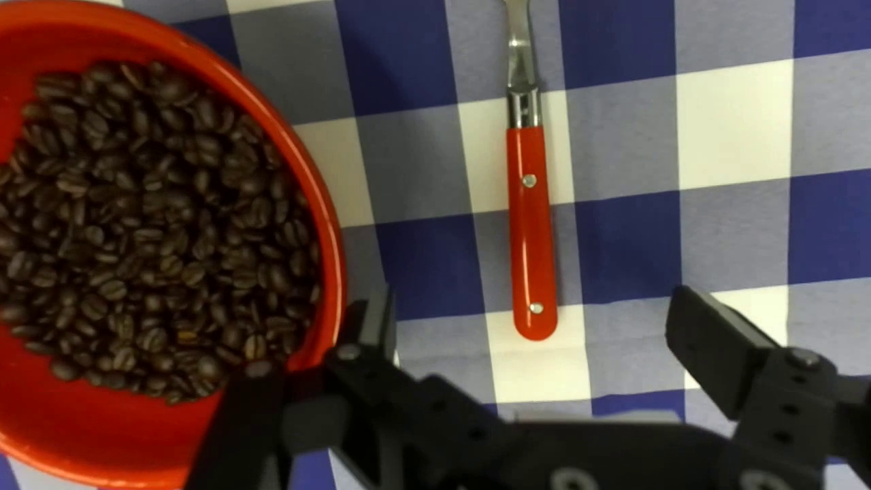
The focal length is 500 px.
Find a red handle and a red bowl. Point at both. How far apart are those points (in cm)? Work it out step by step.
Red handle: pixel (533, 276), depth: about 19.9 cm
Red bowl: pixel (104, 437), depth: about 19.4 cm
Gap across the image: about 17.9 cm
Depth gap = 19.9 - 19.4 = 0.5 cm
Distance = sqrt(gap across the image^2 + depth gap^2) = sqrt(17.9^2 + 0.5^2) = 17.9 cm
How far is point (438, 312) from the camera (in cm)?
21.4
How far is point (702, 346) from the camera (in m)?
0.140
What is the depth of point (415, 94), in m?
0.193
